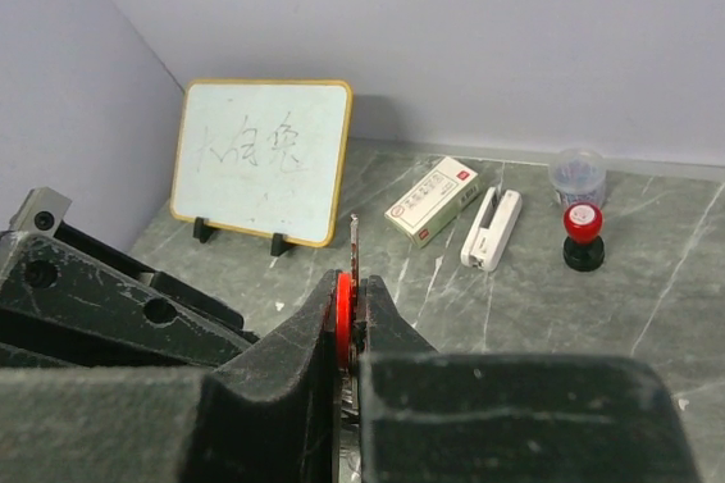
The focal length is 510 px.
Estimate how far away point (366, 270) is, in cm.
62.1
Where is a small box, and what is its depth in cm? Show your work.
Position in the image: (433, 203)
Opposite edges: (402, 231), (469, 169)
Size in pixels = √((469 - 402)² + (231 - 169)²) = 91 px
Actual size ≈ 11.2 cm
Distance = focal length × actual size / size in pixels = 510 × 11.2 / 91 = 62.8 cm
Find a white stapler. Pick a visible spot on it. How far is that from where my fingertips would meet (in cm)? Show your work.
Where the fingertips would meet: at (365, 279), depth ≈ 14.9 cm
White stapler: at (489, 232), depth ≈ 56.2 cm
Ahead = object depth - fingertip depth = 56.2 - 14.9 = 41.3 cm
Right of the fingertips ≈ 13.0 cm
Down from the fingertips ≈ -0.5 cm
Total distance = √(ahead² + right² + down²) = √(41.3² + 13.0² + (-0.5)²) = 43.3 cm
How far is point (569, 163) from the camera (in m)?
0.553
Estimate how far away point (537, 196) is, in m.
0.605
